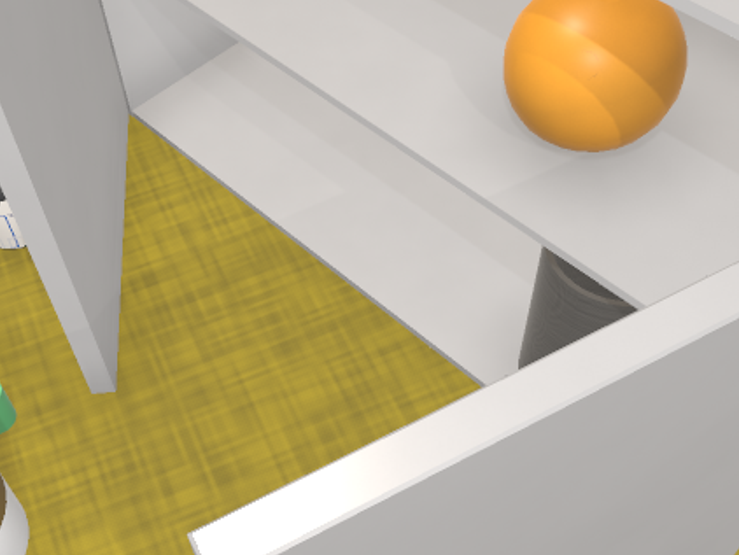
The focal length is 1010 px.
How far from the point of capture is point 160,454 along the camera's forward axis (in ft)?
1.81

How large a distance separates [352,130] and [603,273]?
30.1 cm

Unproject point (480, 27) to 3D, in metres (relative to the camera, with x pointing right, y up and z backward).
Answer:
(0.059, 0.132, -0.545)

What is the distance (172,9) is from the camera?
693mm

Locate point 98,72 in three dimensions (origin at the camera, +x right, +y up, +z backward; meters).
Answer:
(-0.167, 0.126, -0.620)

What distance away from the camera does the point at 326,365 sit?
1.929 feet

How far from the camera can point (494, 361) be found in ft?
1.91

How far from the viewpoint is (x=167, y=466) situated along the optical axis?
54.7 cm

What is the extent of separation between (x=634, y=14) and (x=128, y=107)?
0.40m

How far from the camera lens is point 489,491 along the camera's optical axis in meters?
0.25

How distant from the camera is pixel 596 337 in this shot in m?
0.25

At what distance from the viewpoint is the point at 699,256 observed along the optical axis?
0.45 m

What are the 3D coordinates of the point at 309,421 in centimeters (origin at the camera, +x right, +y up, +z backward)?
(-3.4, -8.1, -56.5)

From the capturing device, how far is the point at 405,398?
0.57m
